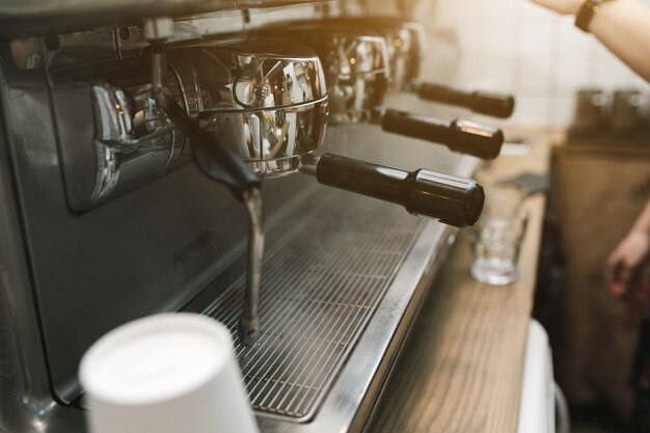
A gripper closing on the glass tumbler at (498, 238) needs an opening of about 6.1cm.
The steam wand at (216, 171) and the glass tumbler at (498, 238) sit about 60.0cm from each other.
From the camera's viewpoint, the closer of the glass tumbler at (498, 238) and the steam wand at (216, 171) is the steam wand.
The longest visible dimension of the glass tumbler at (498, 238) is 11.5cm.
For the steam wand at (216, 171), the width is 2.5cm.
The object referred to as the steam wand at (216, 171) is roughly 22.6cm long.
